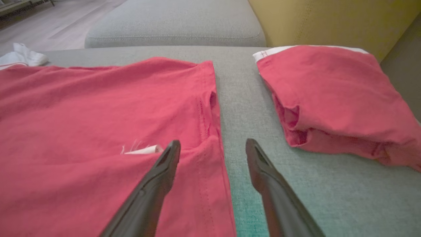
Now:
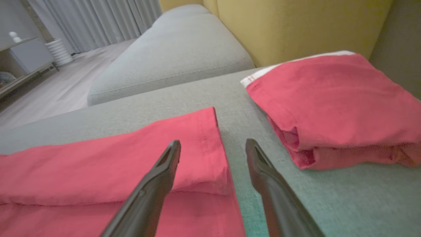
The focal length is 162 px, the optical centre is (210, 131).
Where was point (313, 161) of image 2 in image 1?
[305, 142]
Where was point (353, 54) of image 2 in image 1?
[367, 53]
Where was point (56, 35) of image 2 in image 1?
out of view
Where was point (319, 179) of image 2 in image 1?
[305, 159]
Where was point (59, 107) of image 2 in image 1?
[51, 46]
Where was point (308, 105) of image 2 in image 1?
[314, 90]
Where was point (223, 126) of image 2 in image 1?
[227, 95]
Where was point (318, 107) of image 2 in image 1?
[323, 93]
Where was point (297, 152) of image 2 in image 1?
[292, 131]
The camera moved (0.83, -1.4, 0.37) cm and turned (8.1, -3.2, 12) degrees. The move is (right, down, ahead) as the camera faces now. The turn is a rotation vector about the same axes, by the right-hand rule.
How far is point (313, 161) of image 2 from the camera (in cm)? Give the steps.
Match in image 1: (305, 142)
Lens distortion: small
Corrected for the turn = (305, 142) rotated by (-8.1, 3.2, -12) degrees = (321, 144)
Shift in y = 144 - 161 = -17 px
Pixels from centre = 144 - 131 = 13 px
Depth = (focal length * move down - pixels from centre * move ahead) / shift = (162 * (-1.4) - 13 * 0.37) / (-17) = (-226.8 - 4.81) / (-17) = -231.61 / (-17) = 13.6 cm
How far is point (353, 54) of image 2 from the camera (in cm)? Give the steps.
Match in image 1: (367, 53)
Lens distortion: too large to triangulate
Estimated depth ~ 19.5 cm
